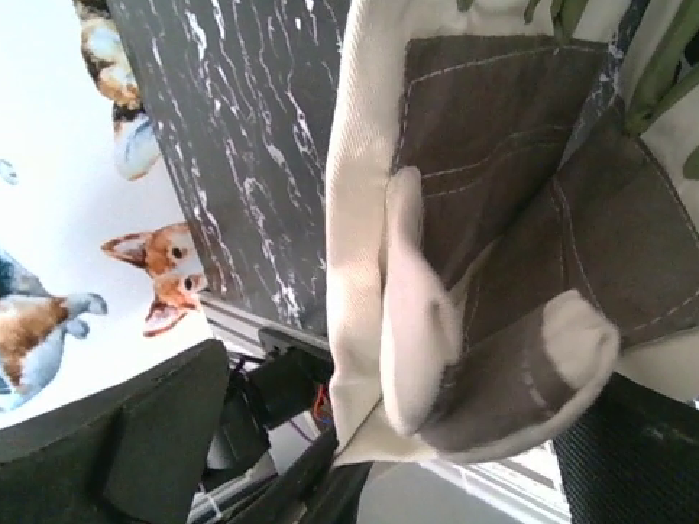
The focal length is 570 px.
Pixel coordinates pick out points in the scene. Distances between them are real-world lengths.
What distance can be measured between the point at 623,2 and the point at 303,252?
35.3 centimetres

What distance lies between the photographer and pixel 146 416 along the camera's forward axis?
10.3 centimetres

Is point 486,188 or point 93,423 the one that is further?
point 486,188

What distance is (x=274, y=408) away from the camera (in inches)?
21.32

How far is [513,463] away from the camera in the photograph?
36.9 cm

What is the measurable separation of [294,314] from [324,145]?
220 mm

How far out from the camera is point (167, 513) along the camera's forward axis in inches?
4.39

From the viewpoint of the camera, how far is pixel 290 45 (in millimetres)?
402

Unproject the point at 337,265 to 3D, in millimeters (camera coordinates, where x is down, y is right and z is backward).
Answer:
(1, -3, -154)

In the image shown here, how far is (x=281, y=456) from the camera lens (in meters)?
0.803

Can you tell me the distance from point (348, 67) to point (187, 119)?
0.531m

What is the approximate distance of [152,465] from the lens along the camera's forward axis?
10.5 centimetres

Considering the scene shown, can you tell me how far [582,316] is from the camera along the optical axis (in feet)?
0.315

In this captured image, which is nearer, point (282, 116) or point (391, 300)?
point (391, 300)

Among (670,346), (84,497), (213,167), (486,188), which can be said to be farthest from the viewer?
(213,167)

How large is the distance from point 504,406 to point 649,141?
0.138 m

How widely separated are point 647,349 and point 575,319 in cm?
5.6

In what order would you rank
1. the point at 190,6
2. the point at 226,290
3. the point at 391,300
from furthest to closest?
the point at 226,290
the point at 190,6
the point at 391,300

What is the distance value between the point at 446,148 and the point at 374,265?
3.8 cm

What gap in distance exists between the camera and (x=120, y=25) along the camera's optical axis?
0.688 metres

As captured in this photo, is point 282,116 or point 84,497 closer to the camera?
point 84,497

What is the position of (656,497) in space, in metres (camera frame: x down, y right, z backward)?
(0.036, 0.047, -0.082)

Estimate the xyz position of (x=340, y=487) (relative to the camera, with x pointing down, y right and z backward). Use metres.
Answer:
(0.075, -0.003, -0.186)
